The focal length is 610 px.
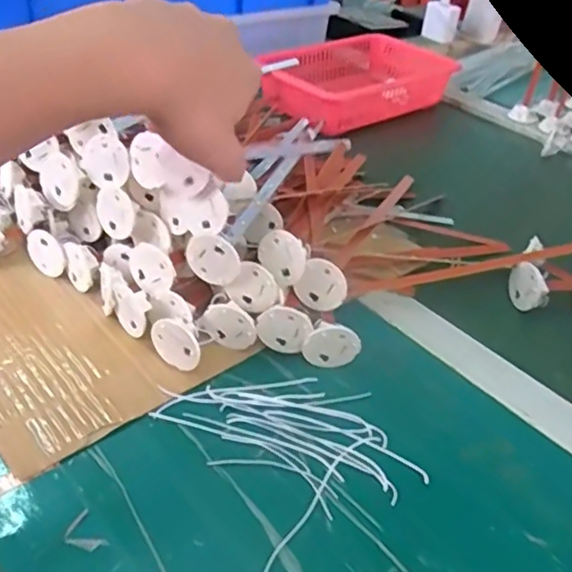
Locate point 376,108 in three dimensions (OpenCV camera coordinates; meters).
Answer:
(0.113, -0.221, 0.765)

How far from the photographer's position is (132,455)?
36.8 centimetres

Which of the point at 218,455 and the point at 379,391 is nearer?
the point at 218,455

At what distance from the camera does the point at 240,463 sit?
14.40 inches

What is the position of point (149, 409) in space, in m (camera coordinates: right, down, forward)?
(-0.087, 0.079, 0.392)

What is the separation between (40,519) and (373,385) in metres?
0.22

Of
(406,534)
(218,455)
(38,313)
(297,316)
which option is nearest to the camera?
(406,534)

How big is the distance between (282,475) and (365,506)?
50 mm

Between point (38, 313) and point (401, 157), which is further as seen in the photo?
point (401, 157)

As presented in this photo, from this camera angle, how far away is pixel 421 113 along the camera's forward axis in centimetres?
81.4

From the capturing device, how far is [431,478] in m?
0.36

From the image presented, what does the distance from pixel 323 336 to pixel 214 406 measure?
8.5 centimetres

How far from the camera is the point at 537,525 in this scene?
340 millimetres

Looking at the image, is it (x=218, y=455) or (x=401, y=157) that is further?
(x=401, y=157)

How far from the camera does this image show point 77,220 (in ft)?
1.64

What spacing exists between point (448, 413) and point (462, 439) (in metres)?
0.02

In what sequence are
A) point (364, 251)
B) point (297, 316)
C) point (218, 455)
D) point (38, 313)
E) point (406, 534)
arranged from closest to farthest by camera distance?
point (406, 534) < point (218, 455) < point (297, 316) < point (38, 313) < point (364, 251)

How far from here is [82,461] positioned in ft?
1.18

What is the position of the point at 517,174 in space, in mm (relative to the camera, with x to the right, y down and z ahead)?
(284, -137, 751)

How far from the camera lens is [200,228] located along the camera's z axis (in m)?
0.42

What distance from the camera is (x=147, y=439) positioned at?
14.80 inches

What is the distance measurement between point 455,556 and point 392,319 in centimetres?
19.2

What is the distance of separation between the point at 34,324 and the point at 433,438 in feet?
0.96
